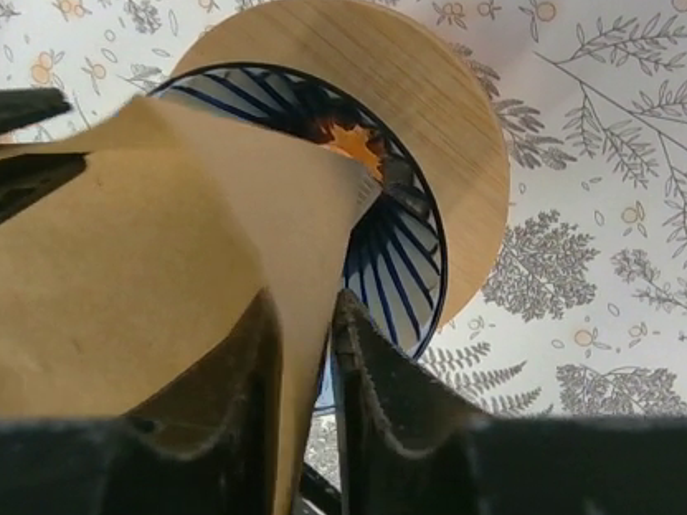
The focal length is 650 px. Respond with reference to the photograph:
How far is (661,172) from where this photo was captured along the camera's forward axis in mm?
312

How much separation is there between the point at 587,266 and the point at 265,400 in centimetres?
28.1

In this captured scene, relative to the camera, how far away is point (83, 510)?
3.2 cm

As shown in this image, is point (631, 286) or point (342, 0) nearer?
point (342, 0)

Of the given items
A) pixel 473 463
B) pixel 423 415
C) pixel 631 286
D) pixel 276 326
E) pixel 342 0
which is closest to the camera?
pixel 473 463

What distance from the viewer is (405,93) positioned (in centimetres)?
18.7

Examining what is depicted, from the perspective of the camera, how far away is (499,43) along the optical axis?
0.31m

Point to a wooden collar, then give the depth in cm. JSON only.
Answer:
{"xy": [441, 108], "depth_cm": 18.6}

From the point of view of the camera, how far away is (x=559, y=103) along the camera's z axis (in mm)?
311

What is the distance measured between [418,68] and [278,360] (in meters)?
0.10

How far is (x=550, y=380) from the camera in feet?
1.22

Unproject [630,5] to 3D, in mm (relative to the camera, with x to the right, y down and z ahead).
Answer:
(127, -112, 287)

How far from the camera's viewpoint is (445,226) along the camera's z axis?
200mm

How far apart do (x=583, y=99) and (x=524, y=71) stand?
31 mm

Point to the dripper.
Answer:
(400,240)

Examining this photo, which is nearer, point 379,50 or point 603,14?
point 379,50

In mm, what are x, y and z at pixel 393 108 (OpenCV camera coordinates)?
(15, -44, 189)

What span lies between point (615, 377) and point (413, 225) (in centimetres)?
25.0

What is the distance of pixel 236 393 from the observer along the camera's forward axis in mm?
86
